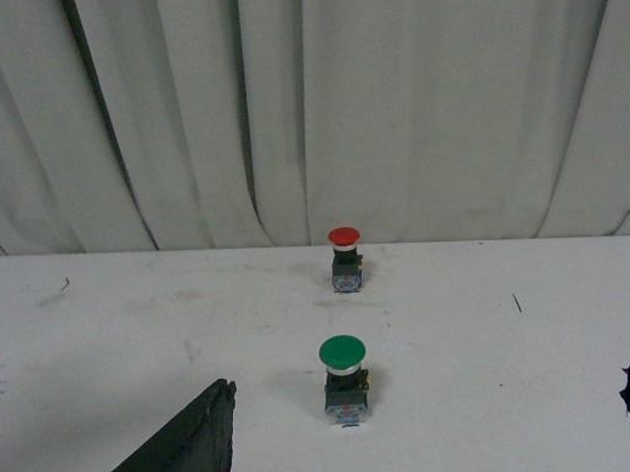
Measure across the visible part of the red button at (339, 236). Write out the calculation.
Physical span ≈ 3.6 cm
Edges: (329, 236), (359, 236)
Apparent span = 359 - 329 = 30 px
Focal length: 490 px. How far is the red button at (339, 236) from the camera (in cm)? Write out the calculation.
Distance = focal length · physical span / apparent span = 490 · 3.6 / 30 = 58.8 cm
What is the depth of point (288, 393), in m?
0.459
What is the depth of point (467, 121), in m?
0.594
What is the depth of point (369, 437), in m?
0.413
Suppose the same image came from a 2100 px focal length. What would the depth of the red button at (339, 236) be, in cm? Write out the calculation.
Distance = focal length · physical span / apparent span = 2100 · 3.6 / 30 = 252.0 cm
